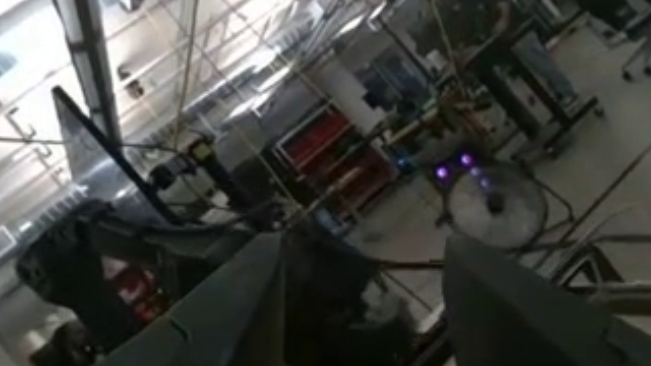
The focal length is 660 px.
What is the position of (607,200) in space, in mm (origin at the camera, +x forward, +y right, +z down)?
(3571, 1496, 87)

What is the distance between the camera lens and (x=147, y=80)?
4.651 meters

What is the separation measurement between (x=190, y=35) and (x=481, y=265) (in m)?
4.678

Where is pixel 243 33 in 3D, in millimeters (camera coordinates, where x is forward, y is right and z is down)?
(4739, -603, -1092)

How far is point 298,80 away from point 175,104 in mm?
904

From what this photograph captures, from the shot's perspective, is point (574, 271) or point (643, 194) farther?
point (643, 194)

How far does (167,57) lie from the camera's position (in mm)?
4645

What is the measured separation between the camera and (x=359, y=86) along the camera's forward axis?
4.797m

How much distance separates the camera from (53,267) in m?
0.670

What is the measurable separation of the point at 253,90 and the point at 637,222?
276.3 cm

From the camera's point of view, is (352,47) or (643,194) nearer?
(643,194)

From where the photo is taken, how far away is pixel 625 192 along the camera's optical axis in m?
3.552

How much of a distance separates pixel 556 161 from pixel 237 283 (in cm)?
457.4

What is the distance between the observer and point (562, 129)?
4557 millimetres

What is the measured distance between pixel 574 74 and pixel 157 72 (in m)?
3.003

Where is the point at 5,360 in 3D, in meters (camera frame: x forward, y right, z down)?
(4.431, -2.166, 1.197)

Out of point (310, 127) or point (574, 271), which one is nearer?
point (574, 271)

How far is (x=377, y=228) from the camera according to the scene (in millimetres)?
4606

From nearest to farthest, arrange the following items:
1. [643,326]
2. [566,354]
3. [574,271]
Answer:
[566,354], [643,326], [574,271]

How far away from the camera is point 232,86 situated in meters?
4.737

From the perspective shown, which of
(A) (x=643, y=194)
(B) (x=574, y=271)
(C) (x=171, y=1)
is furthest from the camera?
(C) (x=171, y=1)

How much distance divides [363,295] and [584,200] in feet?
10.897

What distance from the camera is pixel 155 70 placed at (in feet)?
15.260
